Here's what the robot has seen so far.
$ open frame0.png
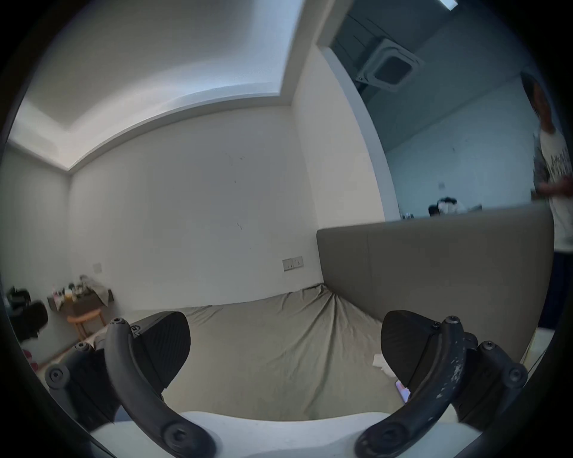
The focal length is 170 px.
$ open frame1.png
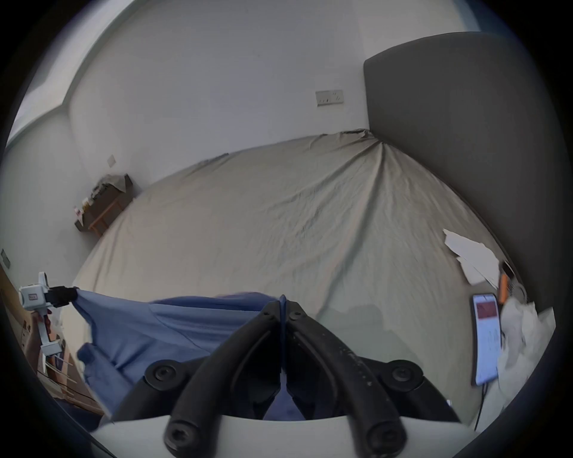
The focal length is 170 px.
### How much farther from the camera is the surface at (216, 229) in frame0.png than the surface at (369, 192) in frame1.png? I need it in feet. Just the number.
3.0

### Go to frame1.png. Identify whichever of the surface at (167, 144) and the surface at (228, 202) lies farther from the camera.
surface at (167, 144)

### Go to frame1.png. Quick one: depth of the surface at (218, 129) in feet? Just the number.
3.4

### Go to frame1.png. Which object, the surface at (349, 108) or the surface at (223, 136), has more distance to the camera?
surface at (223, 136)

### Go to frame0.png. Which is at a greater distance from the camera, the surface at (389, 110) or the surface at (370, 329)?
surface at (389, 110)

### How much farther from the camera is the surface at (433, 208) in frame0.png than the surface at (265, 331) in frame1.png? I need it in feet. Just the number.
7.3

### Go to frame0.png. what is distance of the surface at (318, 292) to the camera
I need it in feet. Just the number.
4.3

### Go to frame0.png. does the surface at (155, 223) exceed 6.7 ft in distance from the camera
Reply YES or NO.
NO

